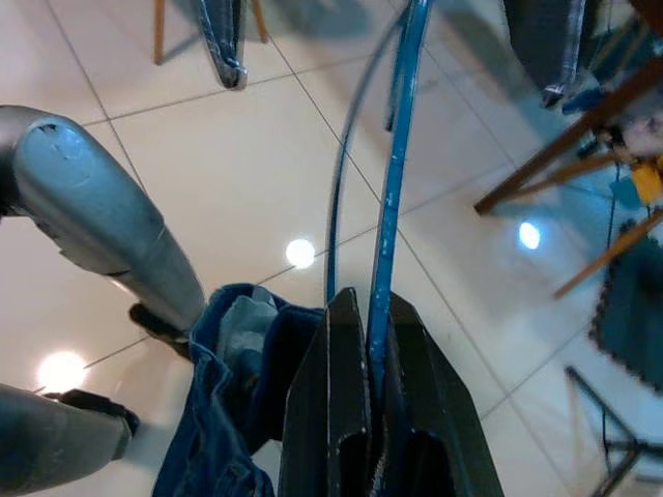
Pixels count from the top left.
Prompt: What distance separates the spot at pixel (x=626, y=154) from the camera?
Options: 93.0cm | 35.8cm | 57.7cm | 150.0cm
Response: 93.0cm

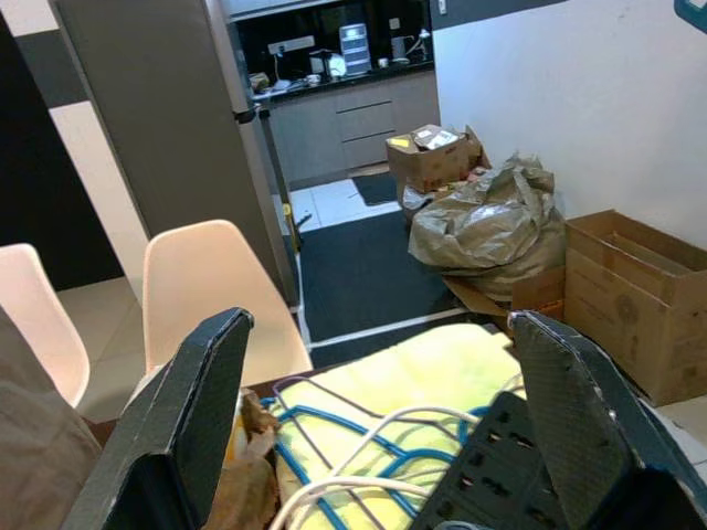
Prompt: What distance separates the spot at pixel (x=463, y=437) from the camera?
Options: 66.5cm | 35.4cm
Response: 35.4cm

